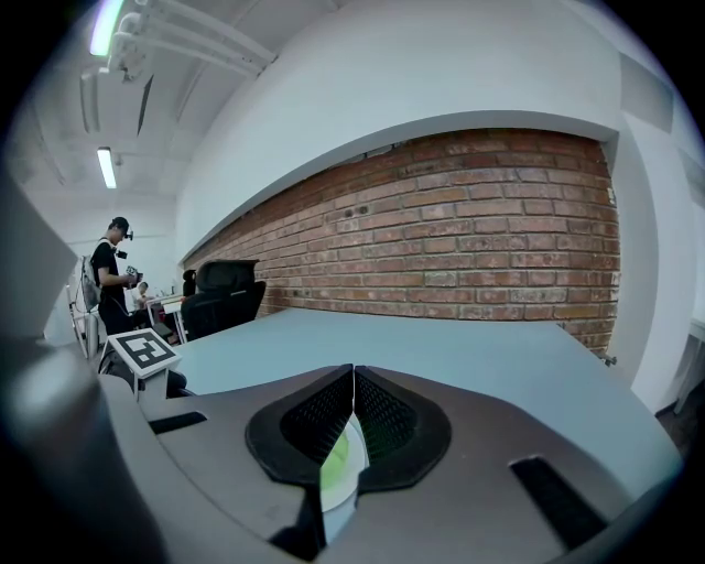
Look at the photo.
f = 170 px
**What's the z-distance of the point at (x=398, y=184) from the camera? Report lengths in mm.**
The camera is 550 millimeters from the point at (x=398, y=184).

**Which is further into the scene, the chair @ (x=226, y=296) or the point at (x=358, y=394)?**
Probably the chair @ (x=226, y=296).

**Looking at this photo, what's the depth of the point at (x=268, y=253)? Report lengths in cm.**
Its depth is about 96.7 centimeters.

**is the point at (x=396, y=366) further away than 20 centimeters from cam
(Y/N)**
Y

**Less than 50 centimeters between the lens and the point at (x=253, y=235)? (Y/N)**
N

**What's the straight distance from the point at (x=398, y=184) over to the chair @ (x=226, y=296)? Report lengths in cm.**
It's about 86.9 centimeters.

